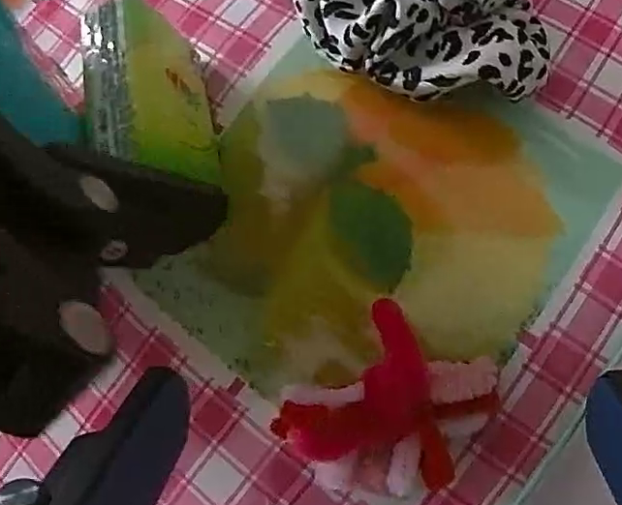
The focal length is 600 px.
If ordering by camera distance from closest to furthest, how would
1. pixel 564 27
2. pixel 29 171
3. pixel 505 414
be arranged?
pixel 29 171 → pixel 505 414 → pixel 564 27

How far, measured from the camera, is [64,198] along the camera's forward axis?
0.09m

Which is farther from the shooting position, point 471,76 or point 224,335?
point 224,335

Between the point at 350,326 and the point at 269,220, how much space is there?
0.04 metres

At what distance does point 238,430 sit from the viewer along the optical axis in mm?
163

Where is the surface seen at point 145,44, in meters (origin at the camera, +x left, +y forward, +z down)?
(0.047, 0.153, -0.056)

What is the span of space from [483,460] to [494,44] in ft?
0.35

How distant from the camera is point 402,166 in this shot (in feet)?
0.55

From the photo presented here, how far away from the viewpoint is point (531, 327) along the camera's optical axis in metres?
0.15

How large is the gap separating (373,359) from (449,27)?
0.301 feet

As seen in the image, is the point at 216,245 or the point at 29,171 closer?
the point at 29,171

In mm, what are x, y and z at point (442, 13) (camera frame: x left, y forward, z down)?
(-34, 145, -63)

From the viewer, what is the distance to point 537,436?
0.14 metres

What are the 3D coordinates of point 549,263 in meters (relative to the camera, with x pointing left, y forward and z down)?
(-0.064, 0.150, 0.004)

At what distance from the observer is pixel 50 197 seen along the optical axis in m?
0.08

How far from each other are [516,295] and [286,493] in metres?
0.08

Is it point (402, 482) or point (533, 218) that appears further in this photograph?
point (533, 218)

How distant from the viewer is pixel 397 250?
16.3 centimetres

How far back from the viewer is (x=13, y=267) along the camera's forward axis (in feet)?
0.24

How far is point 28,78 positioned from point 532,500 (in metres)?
0.16

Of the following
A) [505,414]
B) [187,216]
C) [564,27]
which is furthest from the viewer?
[564,27]

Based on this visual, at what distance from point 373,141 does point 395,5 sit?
0.143 feet

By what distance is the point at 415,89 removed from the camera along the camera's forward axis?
147 mm
